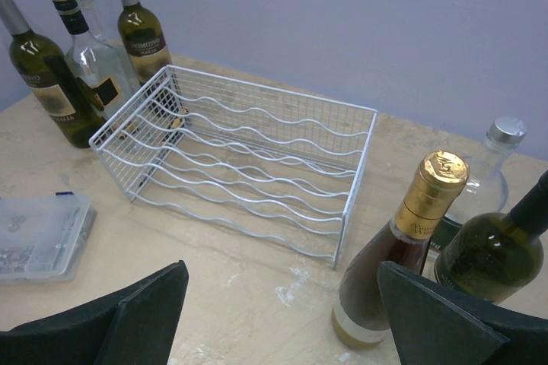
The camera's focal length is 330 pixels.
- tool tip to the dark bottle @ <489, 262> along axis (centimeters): 8.5
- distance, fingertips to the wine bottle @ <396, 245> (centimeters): 13.9
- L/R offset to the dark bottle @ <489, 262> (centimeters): 18.4 right
